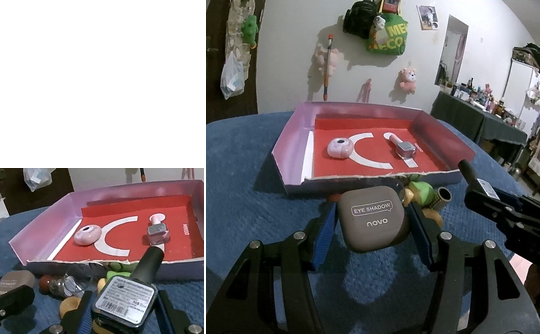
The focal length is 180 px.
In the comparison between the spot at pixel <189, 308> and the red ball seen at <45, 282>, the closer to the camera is the spot at pixel <189, 308>.
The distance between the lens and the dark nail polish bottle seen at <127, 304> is 100 millimeters.
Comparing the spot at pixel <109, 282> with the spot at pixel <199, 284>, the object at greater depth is the spot at pixel <199, 284>.
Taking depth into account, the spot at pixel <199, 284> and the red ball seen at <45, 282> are 207 millimeters apart.
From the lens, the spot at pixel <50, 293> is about 255 millimeters away.
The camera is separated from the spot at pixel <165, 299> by 98 millimeters.
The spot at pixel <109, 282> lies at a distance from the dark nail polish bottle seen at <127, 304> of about 19 millimeters.
